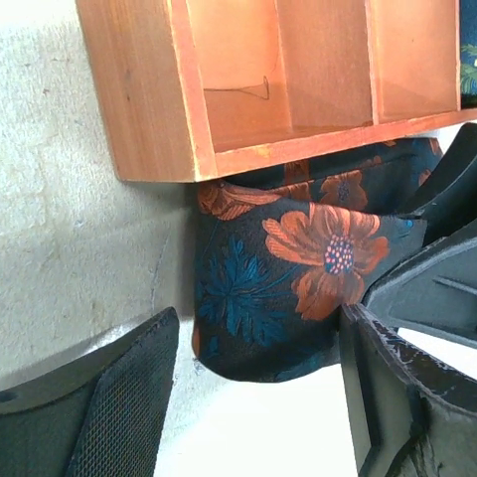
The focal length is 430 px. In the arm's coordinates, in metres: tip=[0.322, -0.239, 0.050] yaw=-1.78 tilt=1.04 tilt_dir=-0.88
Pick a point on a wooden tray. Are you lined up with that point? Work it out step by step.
Wooden tray: pixel (247, 84)
Where the gripper would land if lowered straight down: (265, 314)
Gap right in the image ~ 0.022 m, ignoring height (the point only appears left of the landing spot because of the viewpoint)
Gap up in the image ~ 0.089 m
Image right, in the arm's axes = (cos(yaw), sin(yaw)) = (cos(-1.78), sin(-1.78)) = (-0.208, -0.978)
Image up, in the arm's axes = (-sin(yaw), cos(yaw)) = (0.978, -0.208)
Move = gap right * image right + gap up * image up = 0.022 * (-0.208, -0.978) + 0.089 * (0.978, -0.208) = (0.082, -0.040) m
Goal = tip + move = (0.322, -0.239) + (0.082, -0.040) = (0.404, -0.279) m
Distance to move = sqrt(0.082**2 + (-0.040)**2) = 0.091 m
Lined up (within 0.02 m)? 0.091 >= 0.02, so no
